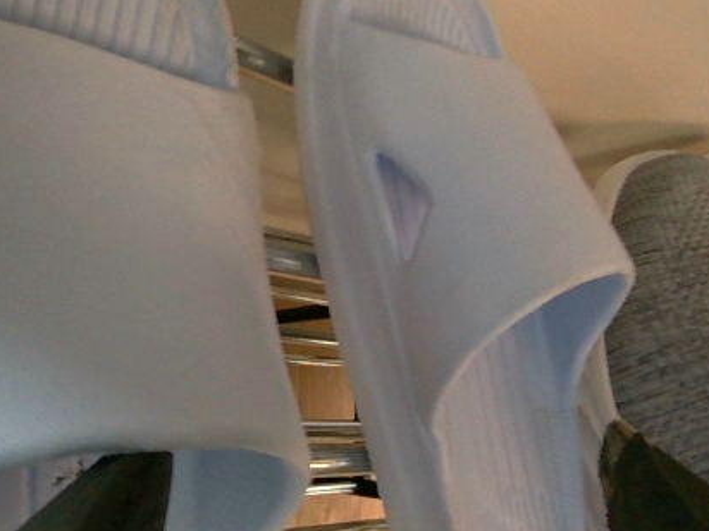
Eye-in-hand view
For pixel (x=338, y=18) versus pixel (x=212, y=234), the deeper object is pixel (x=338, y=18).
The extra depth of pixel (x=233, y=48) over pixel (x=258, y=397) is 47 millimeters.
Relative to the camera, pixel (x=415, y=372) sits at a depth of 177 millimeters.
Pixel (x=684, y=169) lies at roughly 277 millimeters from the camera.
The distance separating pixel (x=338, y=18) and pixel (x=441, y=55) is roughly 31 millimeters.
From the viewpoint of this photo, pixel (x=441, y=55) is 195 millimeters away.
